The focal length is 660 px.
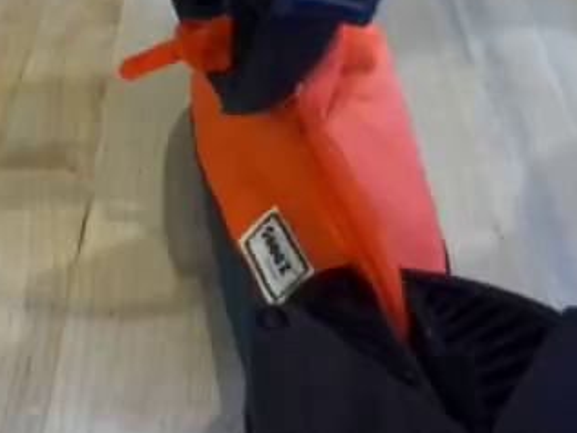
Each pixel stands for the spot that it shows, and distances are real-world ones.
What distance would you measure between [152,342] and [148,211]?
0.067 meters

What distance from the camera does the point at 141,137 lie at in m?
0.332

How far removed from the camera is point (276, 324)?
6.02 inches

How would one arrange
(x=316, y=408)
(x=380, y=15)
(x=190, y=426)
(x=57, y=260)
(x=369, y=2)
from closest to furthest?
(x=316, y=408), (x=369, y=2), (x=190, y=426), (x=57, y=260), (x=380, y=15)

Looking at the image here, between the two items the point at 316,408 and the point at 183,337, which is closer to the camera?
the point at 316,408

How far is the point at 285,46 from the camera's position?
19.5 centimetres

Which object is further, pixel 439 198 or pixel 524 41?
pixel 524 41

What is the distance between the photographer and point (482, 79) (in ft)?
1.331

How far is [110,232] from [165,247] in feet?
0.085

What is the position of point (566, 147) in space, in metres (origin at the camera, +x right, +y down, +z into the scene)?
(0.154, -0.038, 0.385)

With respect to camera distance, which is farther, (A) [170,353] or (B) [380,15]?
(B) [380,15]

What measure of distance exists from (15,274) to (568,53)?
1.167 feet

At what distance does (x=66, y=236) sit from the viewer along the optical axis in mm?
291

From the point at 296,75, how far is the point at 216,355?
122 mm

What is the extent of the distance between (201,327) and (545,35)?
0.306 meters

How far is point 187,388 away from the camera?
0.861 ft

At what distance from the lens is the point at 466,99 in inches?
15.48

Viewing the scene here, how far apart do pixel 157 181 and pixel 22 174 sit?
6.3 centimetres

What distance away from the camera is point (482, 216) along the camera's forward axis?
0.344 meters

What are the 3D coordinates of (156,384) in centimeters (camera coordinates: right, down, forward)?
(-5.3, 6.7, 26.0)

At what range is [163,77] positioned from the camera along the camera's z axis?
35.8cm

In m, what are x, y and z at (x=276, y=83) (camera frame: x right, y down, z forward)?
(-0.004, -0.043, 0.215)

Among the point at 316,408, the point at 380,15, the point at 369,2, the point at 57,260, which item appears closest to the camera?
the point at 316,408
